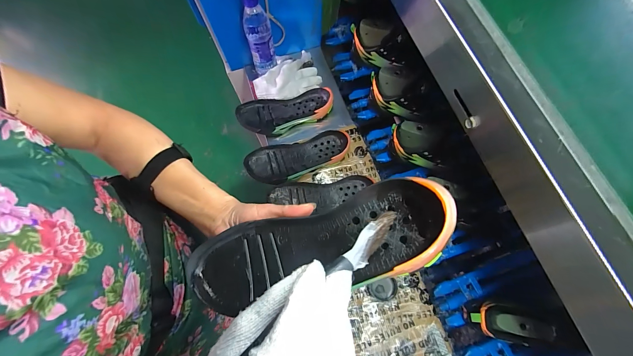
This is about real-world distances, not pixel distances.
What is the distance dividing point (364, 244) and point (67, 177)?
242mm

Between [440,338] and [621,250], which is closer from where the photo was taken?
[621,250]

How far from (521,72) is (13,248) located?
0.495 m

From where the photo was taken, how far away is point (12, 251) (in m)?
0.164

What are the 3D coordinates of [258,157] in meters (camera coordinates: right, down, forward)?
(-0.145, -0.052, 0.670)

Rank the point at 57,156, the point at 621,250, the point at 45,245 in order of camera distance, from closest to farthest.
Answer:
the point at 45,245, the point at 57,156, the point at 621,250

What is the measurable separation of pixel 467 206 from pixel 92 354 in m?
0.607

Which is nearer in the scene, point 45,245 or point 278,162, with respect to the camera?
point 45,245

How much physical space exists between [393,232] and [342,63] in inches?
27.09

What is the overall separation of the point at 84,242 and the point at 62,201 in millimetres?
34

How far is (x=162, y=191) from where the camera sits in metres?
0.339

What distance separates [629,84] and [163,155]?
0.581 m

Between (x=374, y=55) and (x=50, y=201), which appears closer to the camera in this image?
(x=50, y=201)

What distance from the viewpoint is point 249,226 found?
0.294 m

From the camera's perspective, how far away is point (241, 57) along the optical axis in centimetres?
75.4

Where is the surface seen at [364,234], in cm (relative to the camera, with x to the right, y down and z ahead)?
(3.9, 4.5, 21.6)

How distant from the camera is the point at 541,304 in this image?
569 mm

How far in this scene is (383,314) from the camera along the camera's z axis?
58.0 centimetres

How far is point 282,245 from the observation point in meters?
0.286

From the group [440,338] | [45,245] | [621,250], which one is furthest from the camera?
[440,338]

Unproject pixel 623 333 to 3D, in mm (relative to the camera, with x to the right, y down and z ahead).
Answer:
(614, 311, 541)

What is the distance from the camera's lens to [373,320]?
1.892ft

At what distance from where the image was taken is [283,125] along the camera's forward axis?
2.275 feet
